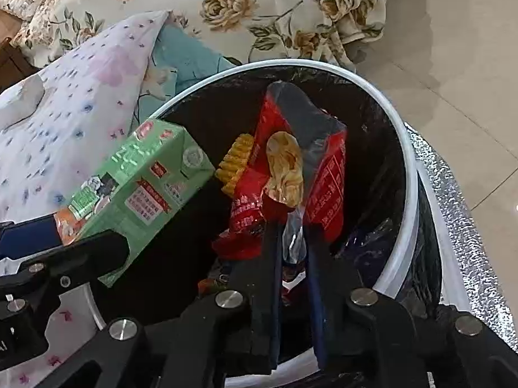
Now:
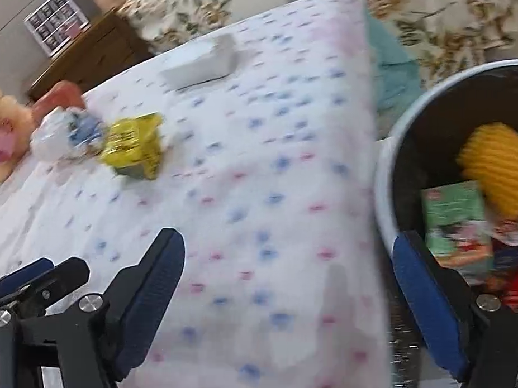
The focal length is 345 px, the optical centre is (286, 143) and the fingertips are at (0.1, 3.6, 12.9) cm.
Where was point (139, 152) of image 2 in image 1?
out of view
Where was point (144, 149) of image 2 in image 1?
out of view
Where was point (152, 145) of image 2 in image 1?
out of view
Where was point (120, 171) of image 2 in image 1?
out of view
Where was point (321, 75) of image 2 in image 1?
[75, 109]
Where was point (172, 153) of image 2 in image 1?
out of view
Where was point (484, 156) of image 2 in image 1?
[228, 171]
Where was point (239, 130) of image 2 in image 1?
[20, 166]
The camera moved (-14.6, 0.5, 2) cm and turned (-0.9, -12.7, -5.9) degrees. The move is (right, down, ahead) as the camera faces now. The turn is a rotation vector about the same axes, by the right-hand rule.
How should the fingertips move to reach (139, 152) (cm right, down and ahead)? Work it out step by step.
Match in image 1: out of view, so can't triangulate
Depth: about 25.7 cm
Right of the camera: about -11.6 cm
Down from the camera: about 0.7 cm
Offset = (right, down, depth) - fingertips = (-11.6, 0.7, 25.7) - (0.1, 3.6, 12.9) = (-11.7, -2.9, 12.8) cm
Would closing now pinch that exact spot? no
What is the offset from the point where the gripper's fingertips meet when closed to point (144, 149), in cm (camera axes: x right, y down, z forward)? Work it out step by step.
Match in image 1: out of view, so can't triangulate
Depth: about 26.4 cm
Right of the camera: about -11.5 cm
Down from the camera: about 0.5 cm
Offset = (right, down, depth) - fingertips = (-11.5, 0.5, 26.4) - (0.1, 3.6, 12.9) = (-11.6, -3.1, 13.5) cm
Would closing now pinch that exact spot? no
